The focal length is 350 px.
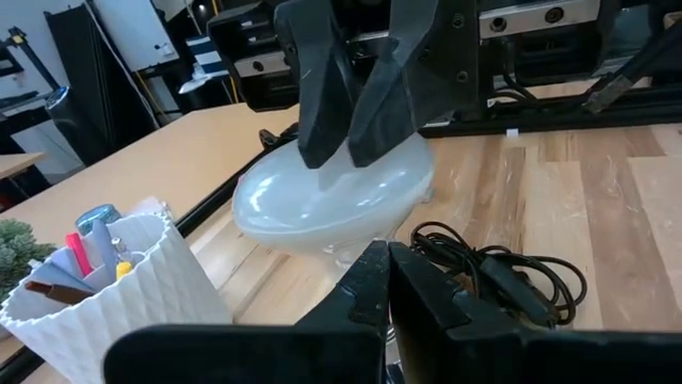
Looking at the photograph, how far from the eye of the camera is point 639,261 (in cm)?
26.6

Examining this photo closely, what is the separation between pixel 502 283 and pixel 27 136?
3.31m

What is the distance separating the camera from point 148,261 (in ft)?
0.78

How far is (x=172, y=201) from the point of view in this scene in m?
0.65

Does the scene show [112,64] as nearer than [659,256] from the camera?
No

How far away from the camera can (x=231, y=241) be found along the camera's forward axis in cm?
45.7

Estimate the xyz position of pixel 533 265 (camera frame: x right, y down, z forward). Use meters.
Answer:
(0.151, 0.056, 0.274)

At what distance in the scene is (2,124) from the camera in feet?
7.77

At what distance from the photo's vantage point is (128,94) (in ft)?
11.60

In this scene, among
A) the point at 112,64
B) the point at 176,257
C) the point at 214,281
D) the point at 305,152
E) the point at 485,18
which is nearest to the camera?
the point at 305,152

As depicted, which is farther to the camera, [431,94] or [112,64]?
[112,64]

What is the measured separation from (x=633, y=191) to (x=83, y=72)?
4.32 meters

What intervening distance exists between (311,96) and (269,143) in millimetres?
586

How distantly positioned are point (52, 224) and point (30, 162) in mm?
1300

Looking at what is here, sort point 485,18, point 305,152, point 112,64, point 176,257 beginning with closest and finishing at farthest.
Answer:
point 305,152 < point 485,18 < point 176,257 < point 112,64

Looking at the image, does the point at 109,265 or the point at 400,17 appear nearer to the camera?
the point at 400,17

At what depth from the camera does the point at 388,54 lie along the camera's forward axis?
0.12 m

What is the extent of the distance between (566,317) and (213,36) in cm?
29.1

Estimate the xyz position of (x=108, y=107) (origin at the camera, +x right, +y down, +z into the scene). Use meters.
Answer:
(-2.326, -0.870, 3.368)

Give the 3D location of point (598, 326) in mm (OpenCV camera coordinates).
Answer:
(174, 90, 233)

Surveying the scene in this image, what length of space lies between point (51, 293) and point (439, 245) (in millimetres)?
293

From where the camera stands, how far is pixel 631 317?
9.16 inches

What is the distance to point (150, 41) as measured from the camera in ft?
11.89
